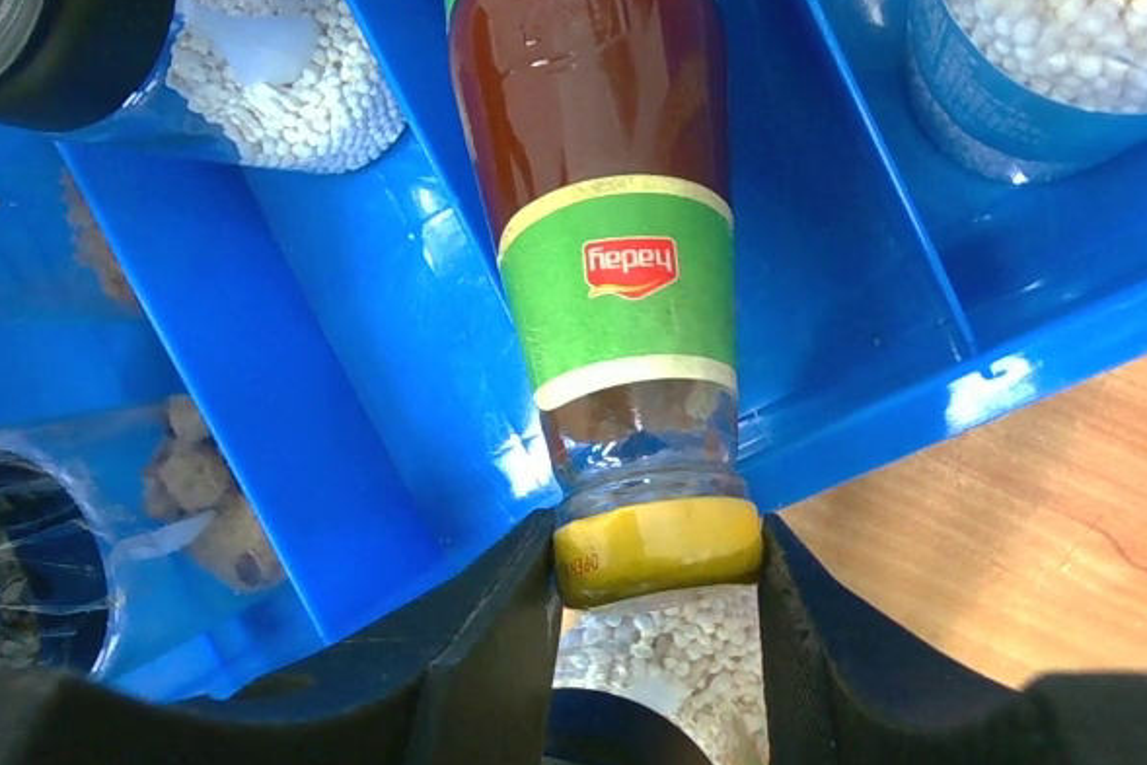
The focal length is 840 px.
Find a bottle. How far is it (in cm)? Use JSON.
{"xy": [585, 34], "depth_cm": 12.3}
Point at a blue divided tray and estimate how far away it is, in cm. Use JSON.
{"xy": [947, 292], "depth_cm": 15.4}
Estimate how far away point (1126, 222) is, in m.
0.202
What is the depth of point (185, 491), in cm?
21.6
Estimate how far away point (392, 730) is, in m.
0.065
